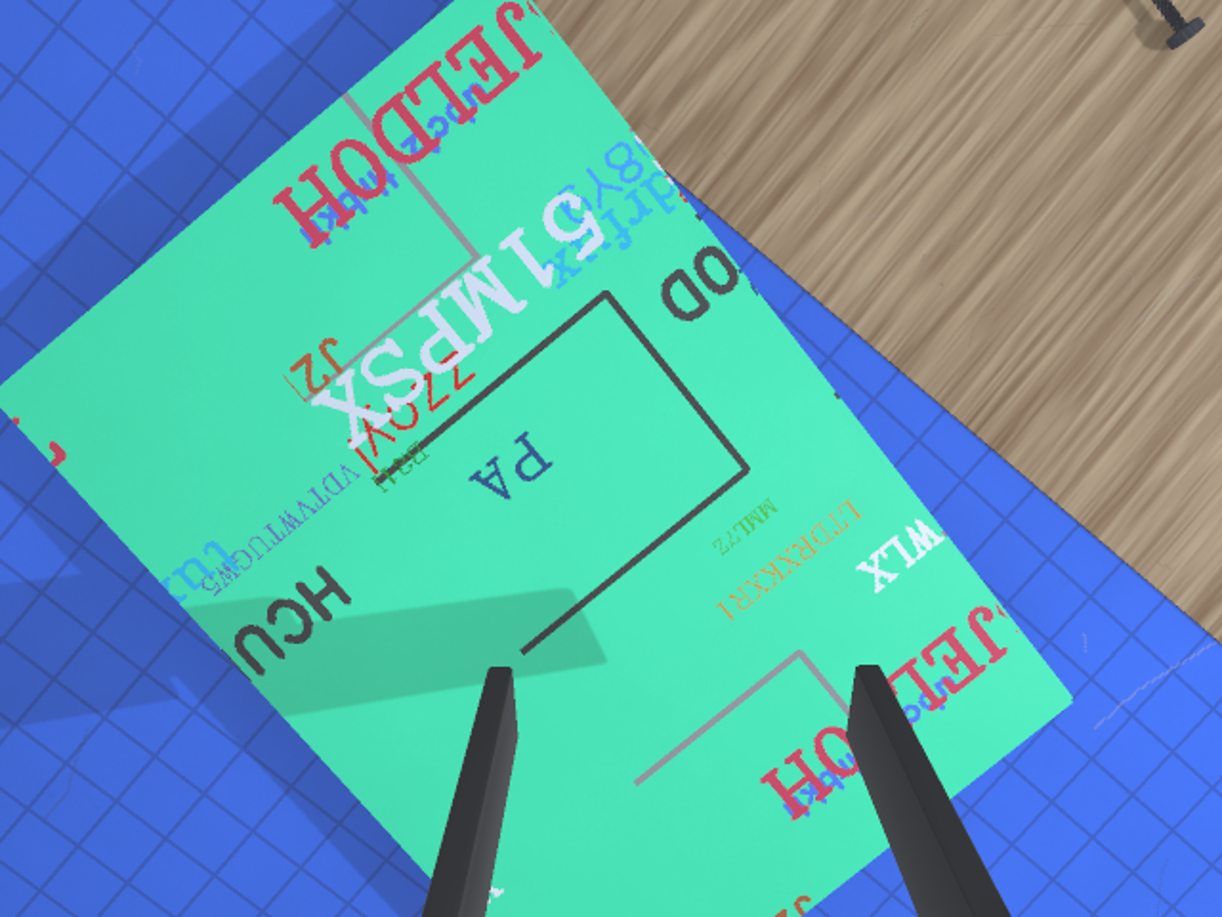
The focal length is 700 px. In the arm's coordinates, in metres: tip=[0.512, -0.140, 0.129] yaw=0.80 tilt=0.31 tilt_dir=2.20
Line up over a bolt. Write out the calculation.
Bolt: at (1179, 23)
Going straight down, the gripper lands at: (662, 640)
Error right in the picture ≈ 0.127 m
Error up in the picture ≈ 0.143 m
Picture right, in the arm's axes = (cos(yaw), sin(yaw)) = (cos(0.80), sin(0.80)) = (0.697, 0.717)
Picture up, in the arm's axes = (-sin(yaw), cos(yaw)) = (-0.717, 0.697)
Move = error right × picture right + error up × picture up = 0.127 × (0.697, 0.717) + 0.143 × (-0.717, 0.697) = (-0.014, 0.191) m
Goal = tip + move = (0.512, -0.140) + (-0.014, 0.191) = (0.498, 0.051) m
Distance to move = √((-0.014)² + 0.191²) = 0.192 m
Already lined up (within 0.02 m)? 0.192 ≥ 0.02, so no
